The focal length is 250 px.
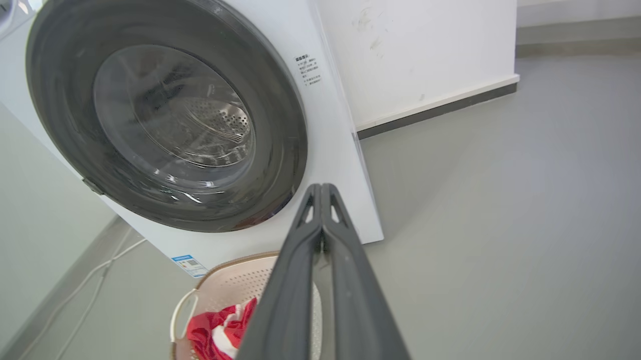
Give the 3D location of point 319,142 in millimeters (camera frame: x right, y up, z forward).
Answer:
(4, 67, 470)

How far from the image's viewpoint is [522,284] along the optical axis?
1.606ft

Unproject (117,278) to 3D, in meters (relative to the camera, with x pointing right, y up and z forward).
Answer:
(-0.817, -0.416, 0.993)

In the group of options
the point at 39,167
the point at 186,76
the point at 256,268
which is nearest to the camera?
the point at 186,76

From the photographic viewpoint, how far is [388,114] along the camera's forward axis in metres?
1.050

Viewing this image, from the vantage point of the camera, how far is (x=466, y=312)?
49.0 centimetres

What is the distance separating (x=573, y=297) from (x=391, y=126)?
79.9 cm

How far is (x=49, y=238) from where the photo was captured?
1.005m

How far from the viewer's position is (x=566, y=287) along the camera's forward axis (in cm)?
45.5

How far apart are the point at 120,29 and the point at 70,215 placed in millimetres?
1196

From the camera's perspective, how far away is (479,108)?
987mm

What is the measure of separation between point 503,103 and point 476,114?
0.362 ft

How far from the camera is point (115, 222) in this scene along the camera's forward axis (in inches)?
50.24

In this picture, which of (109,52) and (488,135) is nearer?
(109,52)

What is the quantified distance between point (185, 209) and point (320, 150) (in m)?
0.334

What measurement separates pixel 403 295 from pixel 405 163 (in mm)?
487

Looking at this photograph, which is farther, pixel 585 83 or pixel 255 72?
pixel 585 83

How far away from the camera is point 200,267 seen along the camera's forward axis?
74.4 centimetres

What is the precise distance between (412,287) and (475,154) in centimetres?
51.3

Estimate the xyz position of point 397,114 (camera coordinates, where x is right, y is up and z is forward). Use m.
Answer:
(0.340, 0.267, 1.043)

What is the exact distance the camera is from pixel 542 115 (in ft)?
2.735

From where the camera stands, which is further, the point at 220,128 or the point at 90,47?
the point at 220,128

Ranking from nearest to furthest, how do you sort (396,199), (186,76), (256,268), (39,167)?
1. (186,76)
2. (256,268)
3. (396,199)
4. (39,167)
